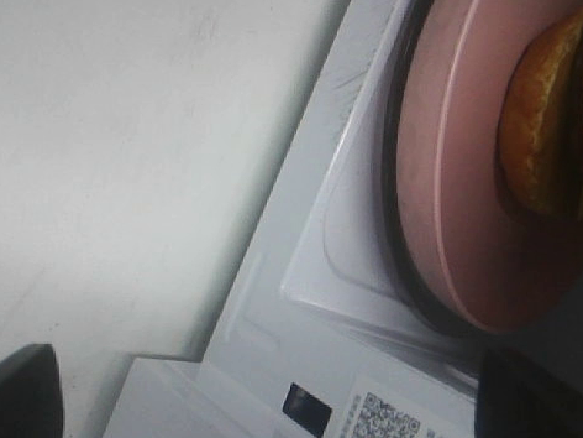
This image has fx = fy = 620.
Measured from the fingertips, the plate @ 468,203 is 22 cm away.
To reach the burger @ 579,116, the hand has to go right.
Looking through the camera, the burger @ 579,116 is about 29 cm away.
